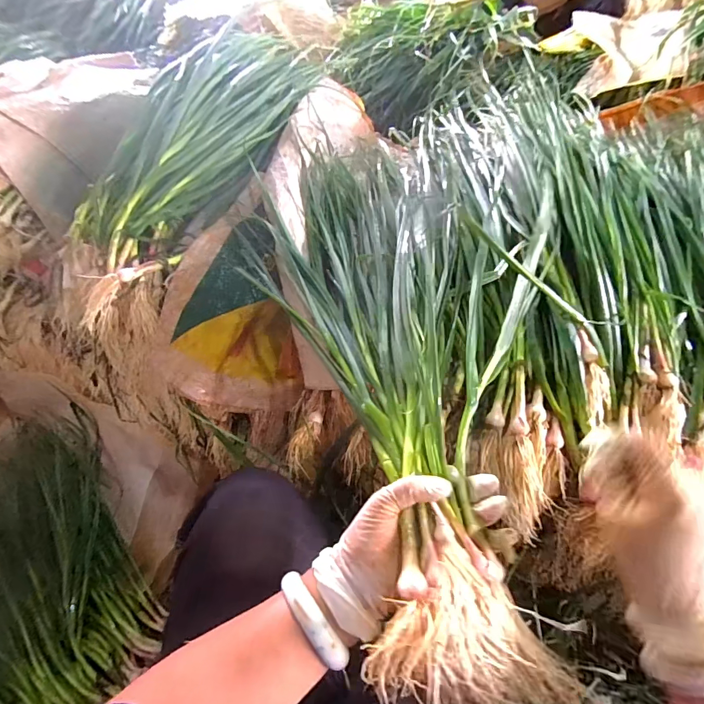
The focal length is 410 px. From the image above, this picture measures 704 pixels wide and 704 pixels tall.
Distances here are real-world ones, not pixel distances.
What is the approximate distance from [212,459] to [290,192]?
0.407 metres

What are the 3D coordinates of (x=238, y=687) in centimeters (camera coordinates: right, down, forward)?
(-7.7, 22.9, 27.8)

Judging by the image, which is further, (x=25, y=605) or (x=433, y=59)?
(x=433, y=59)

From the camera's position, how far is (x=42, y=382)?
84.7 cm

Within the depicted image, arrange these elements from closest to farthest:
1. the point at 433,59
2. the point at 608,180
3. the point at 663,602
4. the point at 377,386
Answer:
the point at 663,602 < the point at 377,386 < the point at 608,180 < the point at 433,59

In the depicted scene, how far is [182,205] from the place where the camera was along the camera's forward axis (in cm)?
61.7

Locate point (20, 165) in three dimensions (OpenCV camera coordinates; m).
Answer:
(-0.595, -0.334, 0.731)

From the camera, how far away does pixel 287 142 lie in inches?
24.90

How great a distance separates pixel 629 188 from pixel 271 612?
66.9 cm

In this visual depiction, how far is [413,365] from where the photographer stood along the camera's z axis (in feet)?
1.282

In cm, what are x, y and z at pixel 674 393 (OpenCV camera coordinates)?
(33.2, 4.3, 41.9)

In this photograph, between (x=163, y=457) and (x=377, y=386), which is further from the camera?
(x=163, y=457)

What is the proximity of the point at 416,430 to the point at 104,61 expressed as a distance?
47.56 inches

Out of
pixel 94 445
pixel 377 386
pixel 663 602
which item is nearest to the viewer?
pixel 663 602

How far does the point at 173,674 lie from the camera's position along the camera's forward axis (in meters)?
0.288

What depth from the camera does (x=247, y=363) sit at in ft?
1.905

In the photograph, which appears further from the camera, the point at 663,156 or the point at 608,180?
the point at 663,156

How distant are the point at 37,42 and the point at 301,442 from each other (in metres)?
1.417

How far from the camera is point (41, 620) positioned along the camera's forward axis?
670mm

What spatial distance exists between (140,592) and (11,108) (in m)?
0.910

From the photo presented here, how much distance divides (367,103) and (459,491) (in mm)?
1000

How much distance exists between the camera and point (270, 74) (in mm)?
695

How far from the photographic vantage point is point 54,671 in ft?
2.042
